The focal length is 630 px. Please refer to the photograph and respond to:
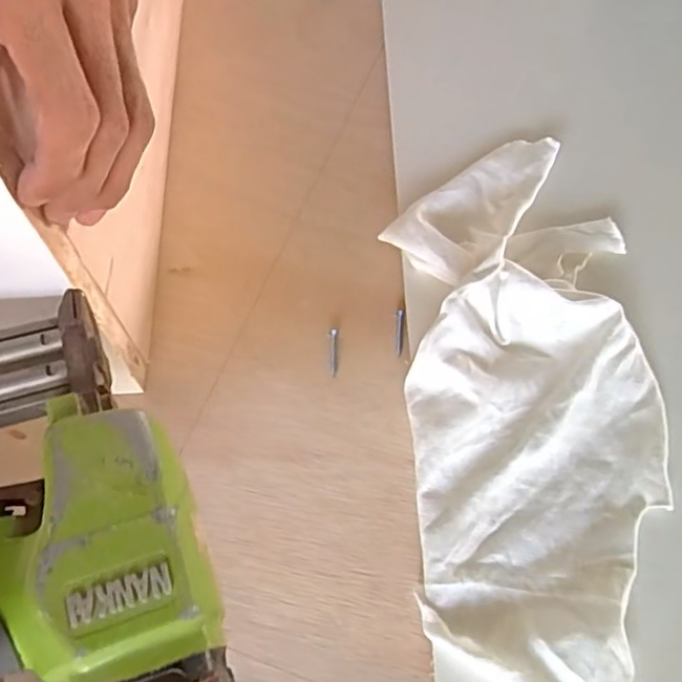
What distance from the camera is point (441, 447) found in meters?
0.331

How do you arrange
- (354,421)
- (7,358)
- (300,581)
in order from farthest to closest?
(354,421) > (300,581) > (7,358)

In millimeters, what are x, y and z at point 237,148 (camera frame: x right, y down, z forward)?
(-80, -150, 493)

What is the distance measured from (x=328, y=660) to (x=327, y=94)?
16.18 inches

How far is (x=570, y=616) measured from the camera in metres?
0.289

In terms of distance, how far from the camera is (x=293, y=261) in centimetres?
43.4

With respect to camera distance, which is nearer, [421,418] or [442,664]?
[442,664]

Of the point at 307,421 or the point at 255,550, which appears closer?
the point at 255,550

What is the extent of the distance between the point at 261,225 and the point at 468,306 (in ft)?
0.578

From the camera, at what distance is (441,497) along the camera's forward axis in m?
0.326

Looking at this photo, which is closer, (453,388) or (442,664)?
(442,664)

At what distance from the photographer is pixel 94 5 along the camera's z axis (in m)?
0.214

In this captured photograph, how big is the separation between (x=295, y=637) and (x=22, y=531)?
148 mm

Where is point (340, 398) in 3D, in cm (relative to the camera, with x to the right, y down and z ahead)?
(0.0, 3.5, 37.9)

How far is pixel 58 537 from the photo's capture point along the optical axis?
216mm

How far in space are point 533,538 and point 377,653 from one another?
0.316 feet

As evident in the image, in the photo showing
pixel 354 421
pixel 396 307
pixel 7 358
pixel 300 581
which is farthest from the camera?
pixel 396 307

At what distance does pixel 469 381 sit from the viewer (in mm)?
337

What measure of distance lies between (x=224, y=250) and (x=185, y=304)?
50mm

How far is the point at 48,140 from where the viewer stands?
0.218 meters

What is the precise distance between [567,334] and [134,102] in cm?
25.3

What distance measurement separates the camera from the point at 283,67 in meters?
0.532

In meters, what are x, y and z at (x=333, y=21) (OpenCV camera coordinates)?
(-0.007, -0.283, 0.560)
